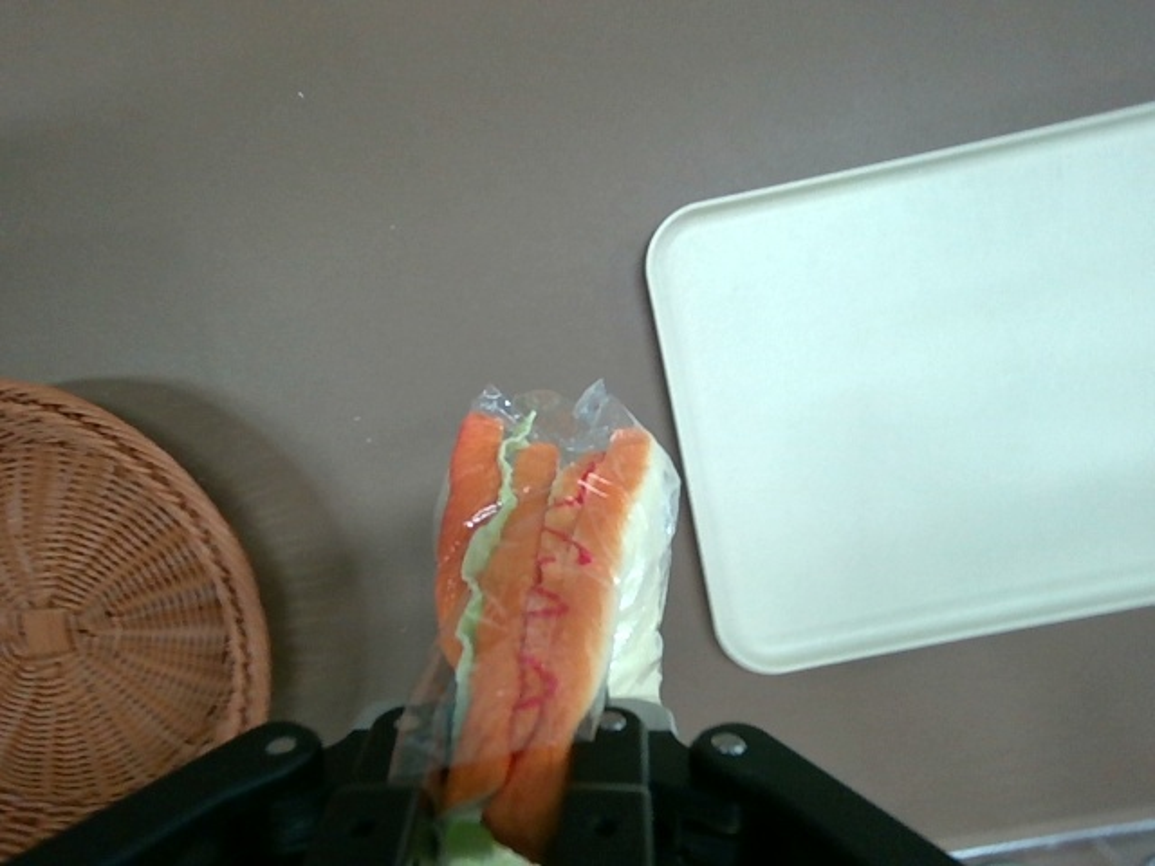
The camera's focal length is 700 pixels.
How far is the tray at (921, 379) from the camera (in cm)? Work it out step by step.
Real size ≈ 27.2 cm
Opposite edges: (894, 161), (984, 634)
Apparent size = √((984 − 894)² + (634 − 161)²) = 481 px
Depth = focal length × real size / apparent size = 700 × 27.2 / 481 = 39.6 cm
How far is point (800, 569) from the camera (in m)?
0.40
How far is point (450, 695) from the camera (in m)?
0.12
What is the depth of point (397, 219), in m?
0.39
